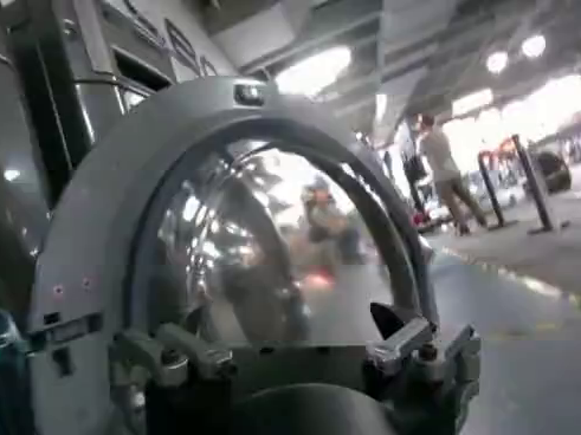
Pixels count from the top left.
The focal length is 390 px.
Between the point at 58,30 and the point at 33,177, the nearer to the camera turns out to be the point at 33,177.
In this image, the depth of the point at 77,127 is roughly 446 millimetres.
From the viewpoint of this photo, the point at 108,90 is 481 millimetres away.
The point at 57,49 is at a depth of 450 millimetres.
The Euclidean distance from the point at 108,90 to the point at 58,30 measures 84 millimetres.
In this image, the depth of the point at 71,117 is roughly 447 millimetres.
